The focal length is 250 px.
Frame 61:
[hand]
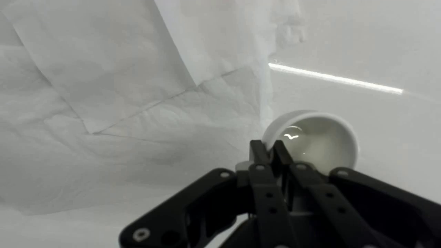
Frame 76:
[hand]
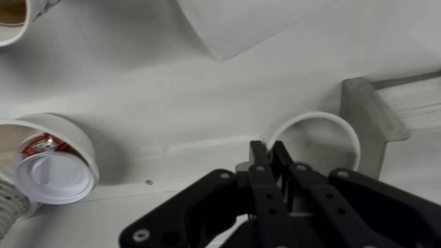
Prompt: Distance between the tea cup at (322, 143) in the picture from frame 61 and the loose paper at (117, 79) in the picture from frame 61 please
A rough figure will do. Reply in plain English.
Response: My estimate is 19 cm.

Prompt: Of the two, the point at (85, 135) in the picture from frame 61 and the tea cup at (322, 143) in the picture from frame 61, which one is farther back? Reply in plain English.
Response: The point at (85, 135) in the picture from frame 61 is further.

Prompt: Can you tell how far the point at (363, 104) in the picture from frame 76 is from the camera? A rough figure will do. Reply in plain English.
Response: I'd estimate 30 cm.

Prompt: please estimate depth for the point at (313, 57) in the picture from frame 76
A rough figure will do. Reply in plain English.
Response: Approximately 30 cm.

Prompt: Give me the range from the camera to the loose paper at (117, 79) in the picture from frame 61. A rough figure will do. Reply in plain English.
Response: Somewhere near 24 cm.

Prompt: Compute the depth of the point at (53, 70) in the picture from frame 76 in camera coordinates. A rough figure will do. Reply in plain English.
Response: The depth is 32 cm.

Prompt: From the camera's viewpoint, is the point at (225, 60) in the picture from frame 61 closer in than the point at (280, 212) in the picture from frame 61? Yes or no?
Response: No

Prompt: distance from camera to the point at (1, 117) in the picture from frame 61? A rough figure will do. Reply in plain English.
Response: 24 cm or so.

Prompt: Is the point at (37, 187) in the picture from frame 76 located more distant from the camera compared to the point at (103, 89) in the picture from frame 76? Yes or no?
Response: Yes

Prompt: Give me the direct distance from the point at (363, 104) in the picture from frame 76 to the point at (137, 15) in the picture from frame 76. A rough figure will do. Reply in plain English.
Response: roughly 27 cm

